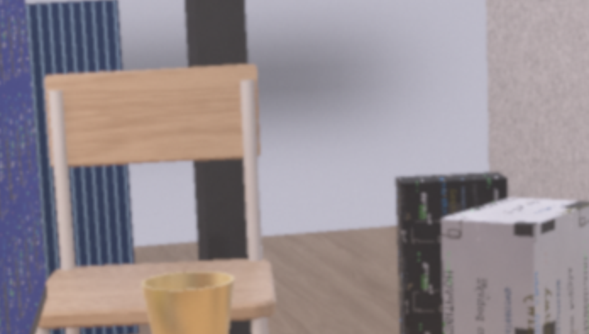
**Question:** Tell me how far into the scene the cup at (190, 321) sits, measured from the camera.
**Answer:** 1.14 m

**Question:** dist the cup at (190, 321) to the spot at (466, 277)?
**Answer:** 0.34 m

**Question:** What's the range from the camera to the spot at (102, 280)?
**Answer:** 2.44 m

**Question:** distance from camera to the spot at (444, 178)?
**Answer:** 1.09 m

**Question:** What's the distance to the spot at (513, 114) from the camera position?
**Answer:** 2.19 m

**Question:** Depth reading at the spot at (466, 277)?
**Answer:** 0.88 m

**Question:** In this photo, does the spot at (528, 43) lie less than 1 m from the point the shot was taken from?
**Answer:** no

